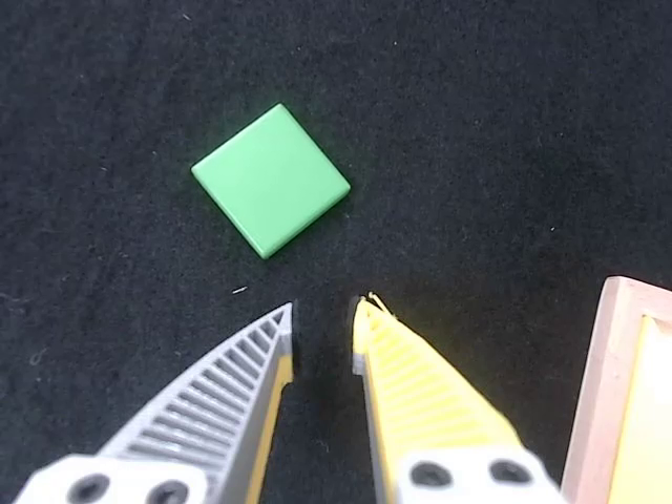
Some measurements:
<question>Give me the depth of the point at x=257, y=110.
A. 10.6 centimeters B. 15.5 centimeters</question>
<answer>B. 15.5 centimeters</answer>
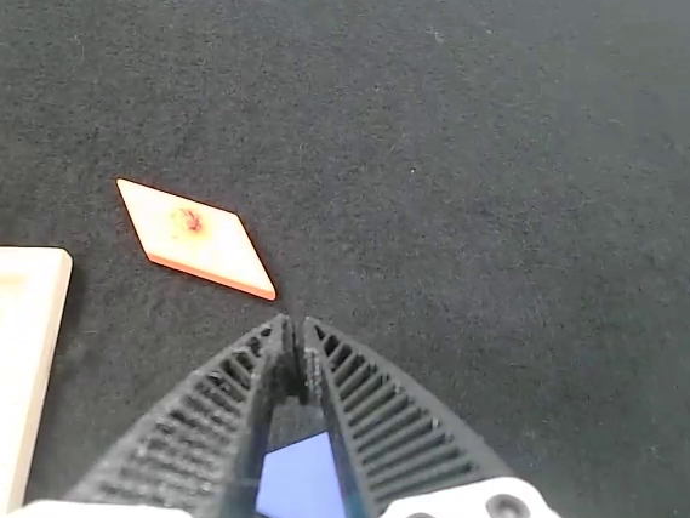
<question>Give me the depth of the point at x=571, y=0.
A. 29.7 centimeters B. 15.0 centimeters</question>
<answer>A. 29.7 centimeters</answer>
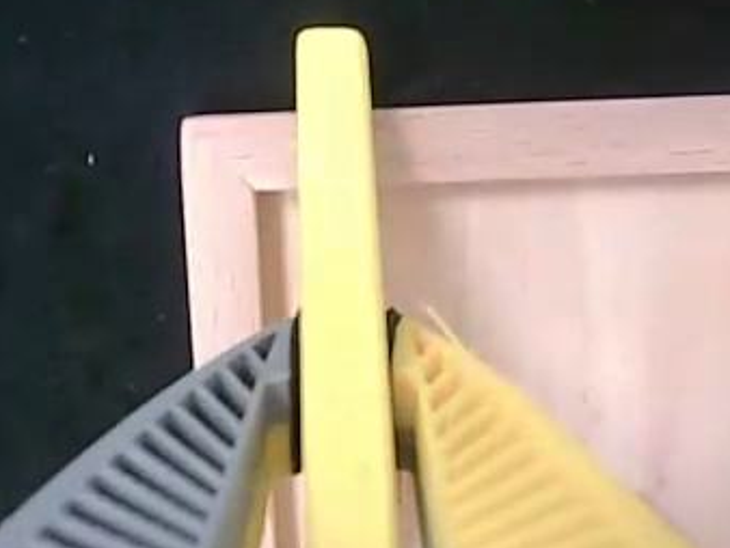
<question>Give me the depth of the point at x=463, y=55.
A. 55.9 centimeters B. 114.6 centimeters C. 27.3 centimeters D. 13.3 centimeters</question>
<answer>D. 13.3 centimeters</answer>
